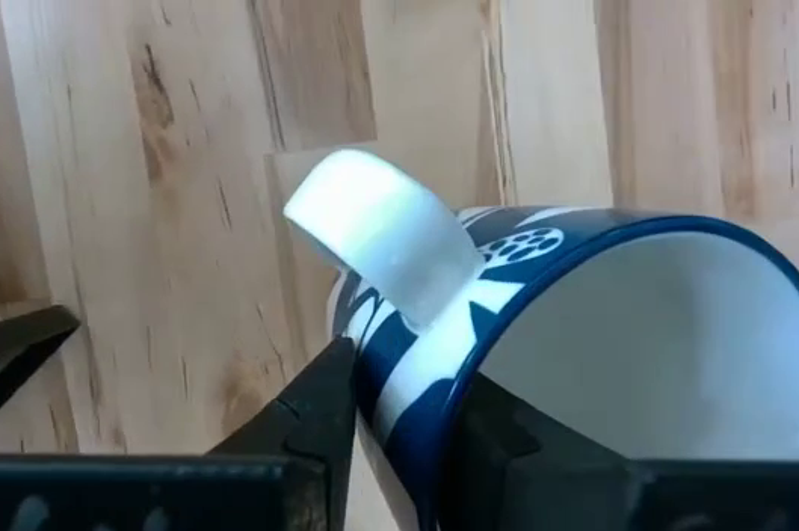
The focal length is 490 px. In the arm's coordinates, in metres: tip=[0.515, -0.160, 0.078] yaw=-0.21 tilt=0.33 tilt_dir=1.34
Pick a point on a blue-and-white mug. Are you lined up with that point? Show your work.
Blue-and-white mug: pixel (613, 347)
Where the gripper would land: (390, 360)
Offset right in the picture ≈ 0.057 m
Offset up in the picture ≈ 0.000 m
Picture right, in the arm's axes = (cos(yaw), sin(yaw)) = (cos(-0.21), sin(-0.21)) = (0.978, -0.208)
Picture up, in the arm's axes = (-sin(yaw), cos(yaw)) = (0.208, 0.978)
Move = offset right * picture right + offset up * picture up = 0.057 * (0.978, -0.208) + 0.000 * (0.208, 0.978) = (0.056, -0.012) m
New position = tip + move = (0.515, -0.160) + (0.056, -0.012) = (0.571, -0.172) m
Distance to move = sqrt(0.056^2 + (-0.012)^2) = 0.057 m
Lined up (within 0.02 m)? 0.057 >= 0.02, so no
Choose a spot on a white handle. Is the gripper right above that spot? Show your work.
White handle: pixel (378, 227)
Where the gripper would land: (390, 360)
Offset right in the picture ≈ -0.004 m
Offset up in the picture ≈ 0.028 m
Picture right, in the arm's axes = (cos(yaw), sin(yaw)) = (cos(-0.21), sin(-0.21)) = (0.978, -0.208)
Picture up, in the arm's axes = (-sin(yaw), cos(yaw)) = (0.208, 0.978)
Move = offset right * picture right + offset up * picture up = -0.004 * (0.978, -0.208) + 0.028 * (0.208, 0.978) = (0.002, 0.028) m
New position = tip + move = (0.515, -0.160) + (0.002, 0.028) = (0.517, -0.132) m
Distance to move = sqrt(0.002^2 + 0.028^2) = 0.028 m
Lined up (within 0.02 m)? 0.028 >= 0.02, so no
